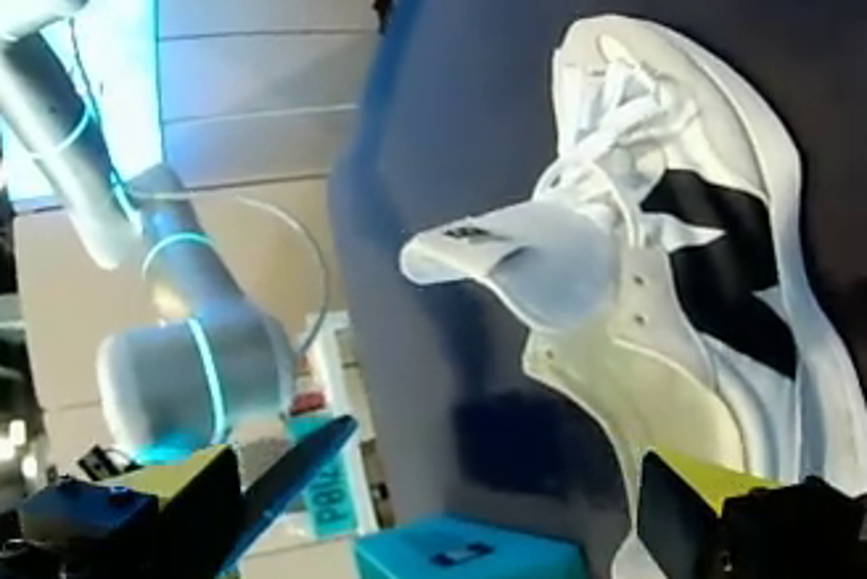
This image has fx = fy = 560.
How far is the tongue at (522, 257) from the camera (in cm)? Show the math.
True size ≈ 6.7 cm
Endpoints: (442, 226), (612, 292)
Apparent size = √((612 - 442)² + (292 - 226)²) = 182 px
Distance = focal length × true size / apparent size = 560 × 6.7 / 182 = 20.6 cm
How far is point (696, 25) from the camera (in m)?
0.261
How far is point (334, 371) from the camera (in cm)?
182.6
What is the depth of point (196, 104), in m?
2.290
